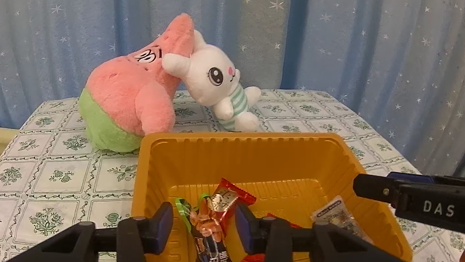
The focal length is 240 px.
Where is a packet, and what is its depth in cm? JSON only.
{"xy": [336, 213], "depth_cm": 25.1}
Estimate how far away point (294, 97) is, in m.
0.585
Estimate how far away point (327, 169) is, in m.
0.314
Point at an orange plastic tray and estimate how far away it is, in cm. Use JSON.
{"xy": [238, 137], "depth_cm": 29.3}
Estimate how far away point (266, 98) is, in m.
0.560
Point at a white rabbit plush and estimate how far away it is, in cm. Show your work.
Location: (222, 88)
Edge pixels: (189, 56), (259, 125)
Size in pixels = sqrt((259 - 189)^2 + (125 - 56)^2) = 98 px
Actual size: about 15.9 cm
Depth = focal length * actual size / size in pixels = 240 * 15.9 / 98 = 38.9 cm
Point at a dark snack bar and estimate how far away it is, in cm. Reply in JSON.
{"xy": [214, 257], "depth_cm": 20.8}
